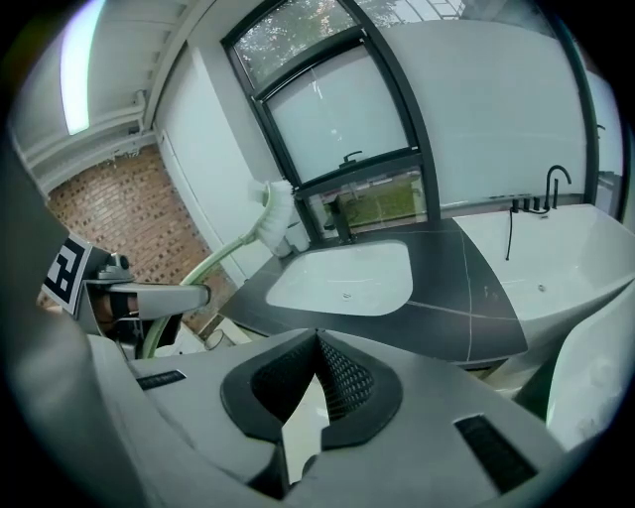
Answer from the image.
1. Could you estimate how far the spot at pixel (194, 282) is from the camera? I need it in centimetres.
14.8
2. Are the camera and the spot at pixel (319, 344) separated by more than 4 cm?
Yes.
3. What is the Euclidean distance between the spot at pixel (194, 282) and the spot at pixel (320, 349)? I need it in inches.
6.3
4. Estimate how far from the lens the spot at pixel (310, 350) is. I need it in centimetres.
8.9
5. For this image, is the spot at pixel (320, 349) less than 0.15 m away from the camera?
Yes.
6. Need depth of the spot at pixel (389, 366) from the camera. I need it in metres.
0.054
